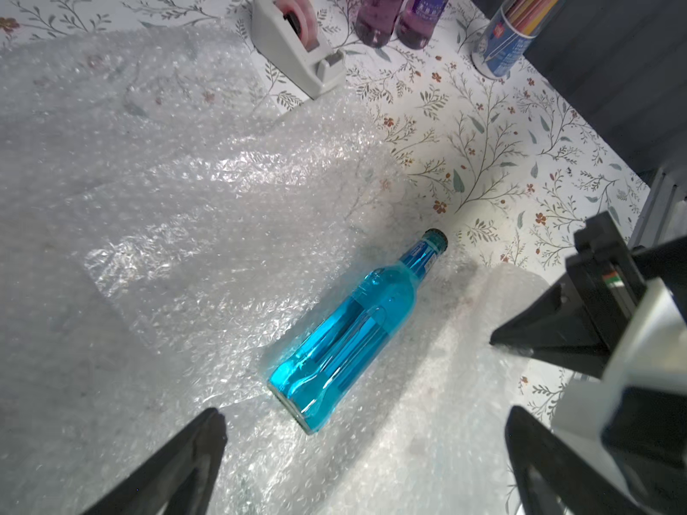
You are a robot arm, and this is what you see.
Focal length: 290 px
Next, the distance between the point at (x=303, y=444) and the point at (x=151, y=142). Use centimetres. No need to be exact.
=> 30 centimetres
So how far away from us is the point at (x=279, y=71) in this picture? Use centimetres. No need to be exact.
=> 36 centimetres
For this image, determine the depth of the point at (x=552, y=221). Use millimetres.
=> 396 millimetres
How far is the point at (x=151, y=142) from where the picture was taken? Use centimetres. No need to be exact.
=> 29 centimetres
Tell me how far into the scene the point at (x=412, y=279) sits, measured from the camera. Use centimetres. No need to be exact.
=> 26 centimetres
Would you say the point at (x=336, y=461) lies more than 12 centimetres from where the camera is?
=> Yes
